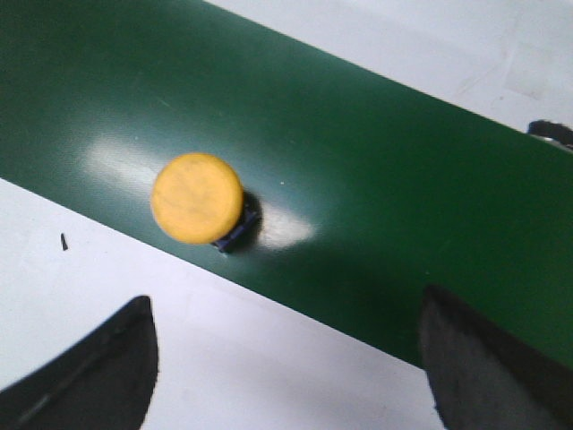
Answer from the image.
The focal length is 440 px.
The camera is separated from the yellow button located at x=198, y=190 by 17cm.
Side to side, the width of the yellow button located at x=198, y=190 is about 4cm.
